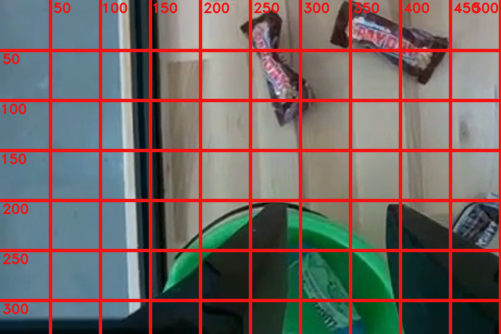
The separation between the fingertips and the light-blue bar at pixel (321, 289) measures 0.30 meters.
